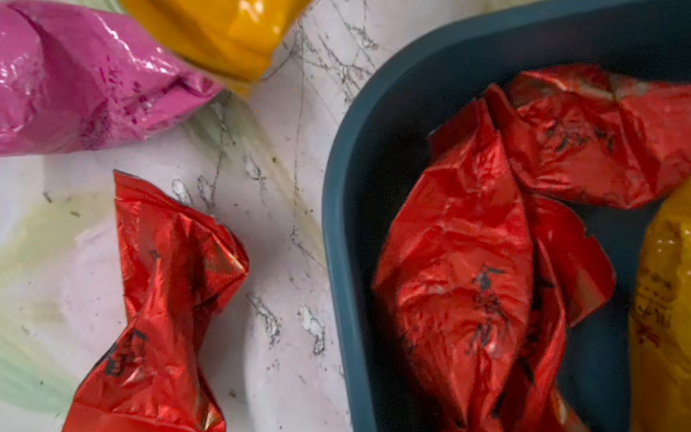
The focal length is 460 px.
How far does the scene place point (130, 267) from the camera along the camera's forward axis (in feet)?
0.527

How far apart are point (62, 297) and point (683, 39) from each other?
234mm

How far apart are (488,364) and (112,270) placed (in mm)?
148

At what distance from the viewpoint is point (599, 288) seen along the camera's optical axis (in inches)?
5.49

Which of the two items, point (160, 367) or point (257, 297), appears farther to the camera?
point (257, 297)

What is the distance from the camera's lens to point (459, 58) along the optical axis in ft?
0.428

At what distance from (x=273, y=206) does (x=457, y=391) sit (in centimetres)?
10.2

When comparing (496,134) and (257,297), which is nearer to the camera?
(496,134)

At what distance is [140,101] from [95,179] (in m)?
0.060

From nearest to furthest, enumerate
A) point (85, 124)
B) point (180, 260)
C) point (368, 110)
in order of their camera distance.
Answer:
point (368, 110) < point (180, 260) < point (85, 124)

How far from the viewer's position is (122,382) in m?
0.153

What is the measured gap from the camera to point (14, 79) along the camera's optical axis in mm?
147

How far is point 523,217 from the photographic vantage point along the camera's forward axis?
13.8 centimetres

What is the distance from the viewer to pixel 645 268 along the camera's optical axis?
0.494 ft

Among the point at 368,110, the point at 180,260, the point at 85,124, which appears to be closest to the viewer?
the point at 368,110

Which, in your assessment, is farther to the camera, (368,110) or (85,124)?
(85,124)

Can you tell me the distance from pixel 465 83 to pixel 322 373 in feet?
0.364

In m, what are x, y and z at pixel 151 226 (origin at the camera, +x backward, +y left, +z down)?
(-0.147, 0.063, 0.003)

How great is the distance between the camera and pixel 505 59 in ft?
0.450

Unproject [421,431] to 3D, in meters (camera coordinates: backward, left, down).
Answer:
(-0.147, -0.024, 0.064)

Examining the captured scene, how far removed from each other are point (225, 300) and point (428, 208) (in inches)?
3.07

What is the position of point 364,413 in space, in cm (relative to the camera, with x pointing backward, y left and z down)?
(-11.1, -0.4, 4.5)

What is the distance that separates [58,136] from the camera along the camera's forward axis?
0.167 m
